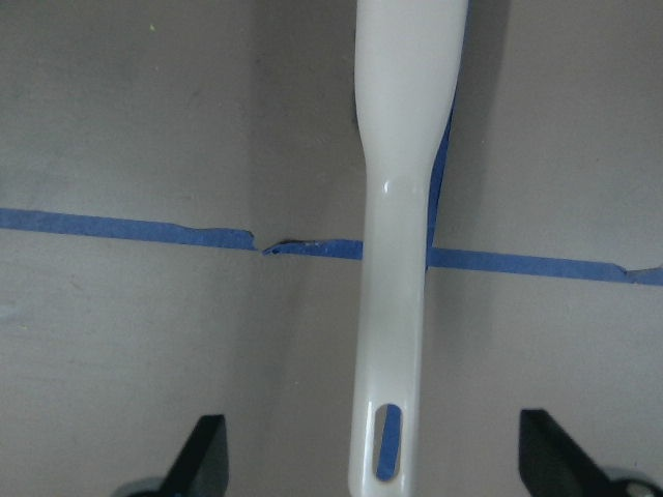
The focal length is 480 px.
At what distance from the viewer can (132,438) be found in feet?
0.866

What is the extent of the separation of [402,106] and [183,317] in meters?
0.153

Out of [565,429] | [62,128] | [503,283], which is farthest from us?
[565,429]

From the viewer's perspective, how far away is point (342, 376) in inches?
10.21

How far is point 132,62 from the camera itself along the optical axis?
213mm

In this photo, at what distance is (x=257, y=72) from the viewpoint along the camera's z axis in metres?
0.217

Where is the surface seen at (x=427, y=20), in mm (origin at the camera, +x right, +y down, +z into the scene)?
(32, -79, 164)

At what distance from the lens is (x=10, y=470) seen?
0.266 m

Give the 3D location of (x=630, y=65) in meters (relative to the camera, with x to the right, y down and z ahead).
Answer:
(0.138, -0.086, 0.222)

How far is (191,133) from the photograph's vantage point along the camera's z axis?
0.222 metres

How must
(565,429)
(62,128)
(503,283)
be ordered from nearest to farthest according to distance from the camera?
(62,128)
(503,283)
(565,429)

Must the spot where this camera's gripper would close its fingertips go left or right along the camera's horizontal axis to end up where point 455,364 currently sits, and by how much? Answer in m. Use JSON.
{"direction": "right", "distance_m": 0.054}

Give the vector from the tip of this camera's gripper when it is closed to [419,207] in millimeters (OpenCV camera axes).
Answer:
(19, -73, 14)

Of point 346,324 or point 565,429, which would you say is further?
point 565,429

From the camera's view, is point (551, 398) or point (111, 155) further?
point (551, 398)

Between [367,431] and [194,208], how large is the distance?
13.1 cm

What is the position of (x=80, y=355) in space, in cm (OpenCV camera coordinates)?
(-13.1, 5.5, 24.9)

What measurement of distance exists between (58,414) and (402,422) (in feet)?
0.640

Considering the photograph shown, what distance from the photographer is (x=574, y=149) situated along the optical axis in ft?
0.761

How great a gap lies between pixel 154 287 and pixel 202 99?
0.311ft

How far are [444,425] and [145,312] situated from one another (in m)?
0.174

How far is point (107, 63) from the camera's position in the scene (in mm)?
213

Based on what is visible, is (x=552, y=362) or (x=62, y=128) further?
(x=552, y=362)

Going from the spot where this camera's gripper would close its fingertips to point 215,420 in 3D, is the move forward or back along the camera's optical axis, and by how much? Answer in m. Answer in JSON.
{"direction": "back", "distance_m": 0.022}

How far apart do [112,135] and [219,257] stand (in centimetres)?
7.4

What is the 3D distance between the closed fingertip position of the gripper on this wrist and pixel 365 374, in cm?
1.8

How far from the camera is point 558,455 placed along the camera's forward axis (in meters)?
0.119
